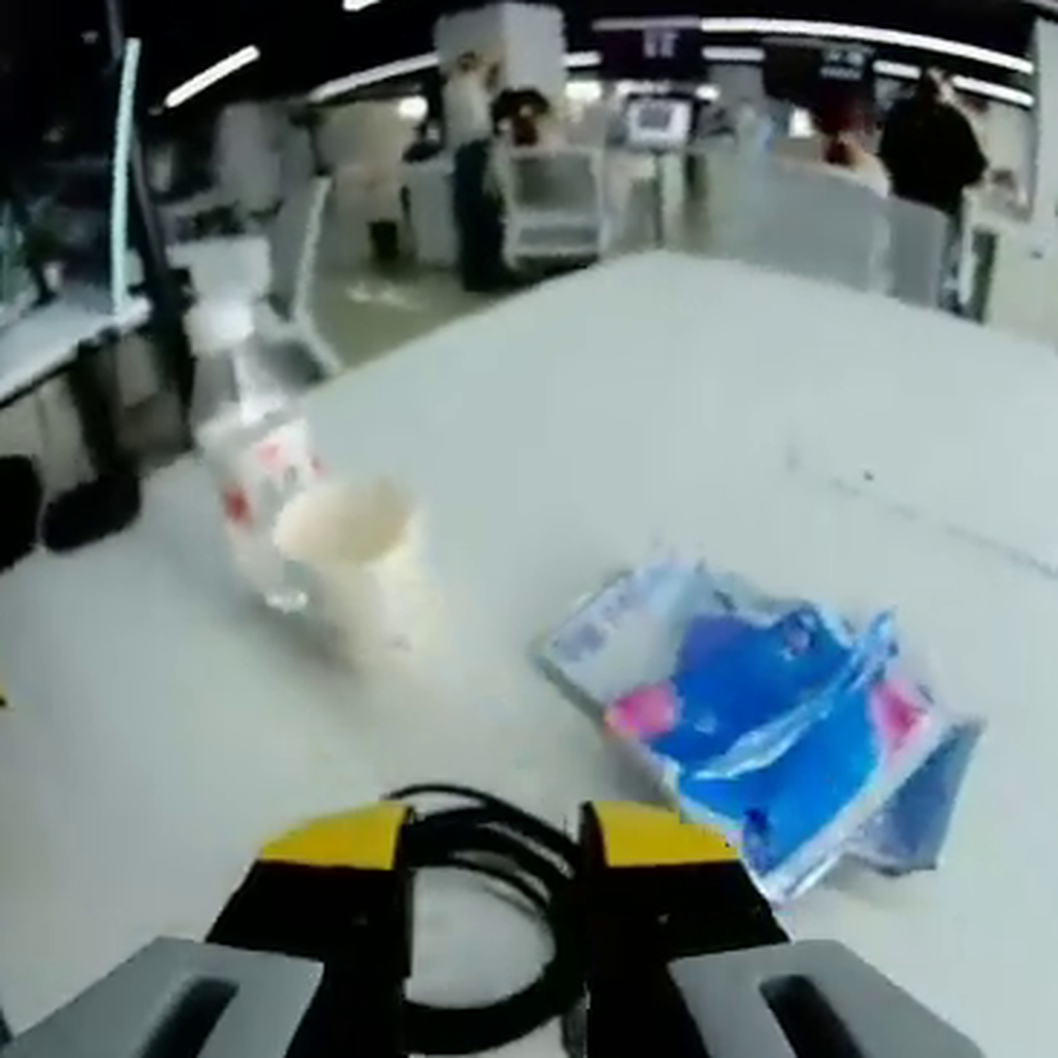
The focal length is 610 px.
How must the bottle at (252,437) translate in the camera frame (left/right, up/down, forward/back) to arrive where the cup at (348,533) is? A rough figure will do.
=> 2 in right, then 2 in down, then 1 in forward
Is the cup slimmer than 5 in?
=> yes
